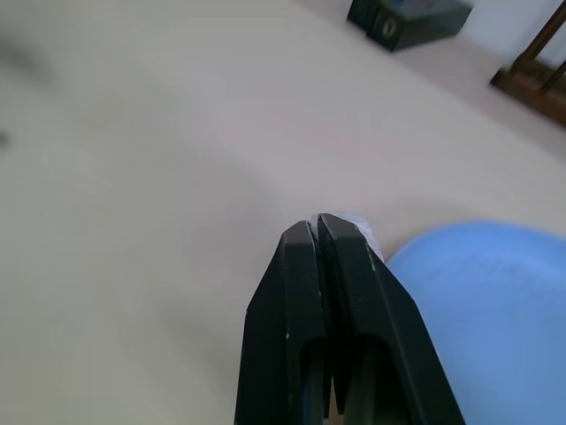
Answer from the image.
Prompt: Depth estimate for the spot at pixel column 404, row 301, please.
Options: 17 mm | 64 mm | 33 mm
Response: 64 mm

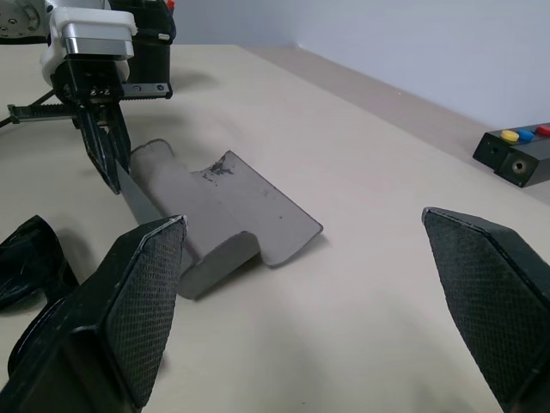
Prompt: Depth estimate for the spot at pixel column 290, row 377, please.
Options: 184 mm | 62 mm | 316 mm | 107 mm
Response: 184 mm

